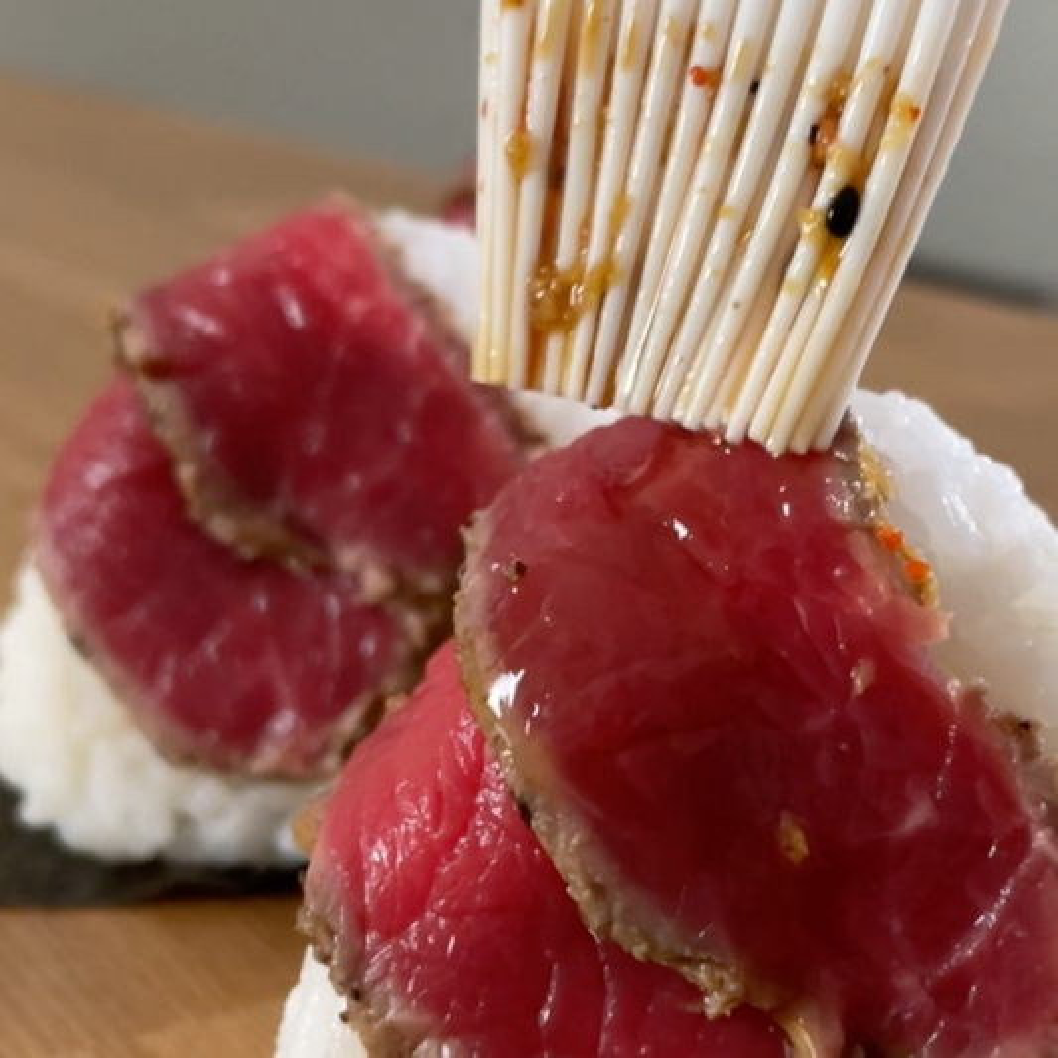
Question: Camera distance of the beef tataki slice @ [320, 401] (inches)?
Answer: 10.9 inches.

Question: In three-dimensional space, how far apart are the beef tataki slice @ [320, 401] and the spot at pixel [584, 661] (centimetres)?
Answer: 8.0 centimetres.

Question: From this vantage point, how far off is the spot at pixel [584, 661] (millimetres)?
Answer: 208 millimetres.

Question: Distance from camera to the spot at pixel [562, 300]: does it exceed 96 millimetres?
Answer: Yes.

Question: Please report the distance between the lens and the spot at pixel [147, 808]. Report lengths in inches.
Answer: 10.9 inches.

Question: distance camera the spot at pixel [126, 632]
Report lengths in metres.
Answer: 0.276 metres.

